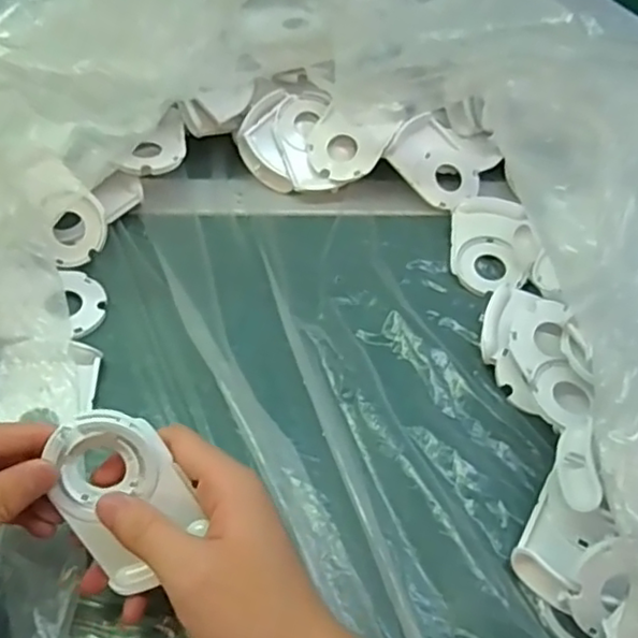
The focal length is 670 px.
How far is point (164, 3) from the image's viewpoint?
440 millimetres

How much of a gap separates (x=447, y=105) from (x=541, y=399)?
27.1 centimetres

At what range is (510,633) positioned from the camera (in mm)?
325

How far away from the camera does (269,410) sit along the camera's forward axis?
15.68 inches

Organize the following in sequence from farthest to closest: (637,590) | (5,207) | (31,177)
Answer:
(31,177), (5,207), (637,590)

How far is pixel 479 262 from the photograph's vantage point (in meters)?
0.496

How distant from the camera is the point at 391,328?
0.446 meters

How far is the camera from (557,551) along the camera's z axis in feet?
1.138

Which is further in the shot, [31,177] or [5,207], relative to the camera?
[31,177]

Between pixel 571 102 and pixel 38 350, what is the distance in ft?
1.226

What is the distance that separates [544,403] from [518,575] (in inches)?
3.86

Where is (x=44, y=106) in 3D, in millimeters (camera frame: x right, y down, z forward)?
(-145, -112, 353)

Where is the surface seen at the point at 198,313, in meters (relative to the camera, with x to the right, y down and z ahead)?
(-0.079, -0.004, 0.438)

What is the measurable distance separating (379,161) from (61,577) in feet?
1.195

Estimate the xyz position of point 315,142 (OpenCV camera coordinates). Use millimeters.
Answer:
(-3, -140, 527)

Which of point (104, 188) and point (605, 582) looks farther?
point (104, 188)

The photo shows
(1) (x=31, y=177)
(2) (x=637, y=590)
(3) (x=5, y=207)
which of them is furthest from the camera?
(1) (x=31, y=177)

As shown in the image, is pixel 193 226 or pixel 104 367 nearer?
pixel 104 367

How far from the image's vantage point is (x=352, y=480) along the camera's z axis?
1.220 ft

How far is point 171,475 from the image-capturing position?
1.010 feet

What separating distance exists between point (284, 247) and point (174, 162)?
106 millimetres

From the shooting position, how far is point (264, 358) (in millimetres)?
422

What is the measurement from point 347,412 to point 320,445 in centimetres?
2.7
